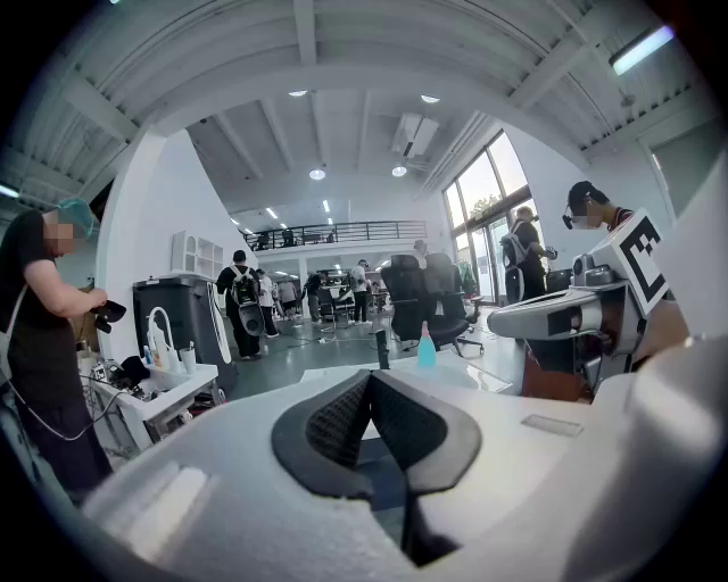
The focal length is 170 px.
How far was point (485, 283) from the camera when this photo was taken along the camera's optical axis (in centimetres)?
451.0

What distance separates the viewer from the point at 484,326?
2.69 meters

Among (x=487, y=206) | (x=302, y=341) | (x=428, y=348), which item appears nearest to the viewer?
(x=428, y=348)

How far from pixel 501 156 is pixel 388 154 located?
3677 millimetres

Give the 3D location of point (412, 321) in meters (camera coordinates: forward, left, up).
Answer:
(1.398, -0.379, -0.295)

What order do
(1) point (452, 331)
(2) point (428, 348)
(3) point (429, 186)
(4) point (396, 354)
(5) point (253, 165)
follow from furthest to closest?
(3) point (429, 186) > (5) point (253, 165) > (4) point (396, 354) > (1) point (452, 331) > (2) point (428, 348)

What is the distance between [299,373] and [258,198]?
7.09m

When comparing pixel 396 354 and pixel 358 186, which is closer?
pixel 396 354

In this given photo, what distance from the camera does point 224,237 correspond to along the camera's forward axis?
2.76 m

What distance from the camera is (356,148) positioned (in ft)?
16.50

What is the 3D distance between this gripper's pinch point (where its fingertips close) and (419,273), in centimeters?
175.6

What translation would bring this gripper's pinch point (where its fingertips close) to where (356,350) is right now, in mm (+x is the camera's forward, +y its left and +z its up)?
(2243, 157, -869)

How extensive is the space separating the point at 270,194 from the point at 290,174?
1.18 m

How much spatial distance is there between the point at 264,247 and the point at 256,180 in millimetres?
2680

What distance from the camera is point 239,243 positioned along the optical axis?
133.50 inches

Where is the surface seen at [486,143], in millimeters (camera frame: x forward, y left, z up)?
(3224, -3168, 3796)

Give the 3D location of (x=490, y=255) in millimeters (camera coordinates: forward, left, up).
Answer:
(4152, -3441, 860)

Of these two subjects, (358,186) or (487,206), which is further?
(358,186)

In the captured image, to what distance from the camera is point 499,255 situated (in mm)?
3897

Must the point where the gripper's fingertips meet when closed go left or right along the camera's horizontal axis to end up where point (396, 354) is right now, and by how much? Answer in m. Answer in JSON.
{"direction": "right", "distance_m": 0.365}

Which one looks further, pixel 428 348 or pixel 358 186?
pixel 358 186

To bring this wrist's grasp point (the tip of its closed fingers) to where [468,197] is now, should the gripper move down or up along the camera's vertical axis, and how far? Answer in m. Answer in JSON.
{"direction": "up", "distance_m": 2.891}

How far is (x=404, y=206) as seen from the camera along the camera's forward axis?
6.83m

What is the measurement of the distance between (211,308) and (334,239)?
5.87 m

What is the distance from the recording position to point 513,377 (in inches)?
42.56

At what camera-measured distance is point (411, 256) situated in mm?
1744

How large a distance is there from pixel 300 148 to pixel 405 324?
21.588 ft
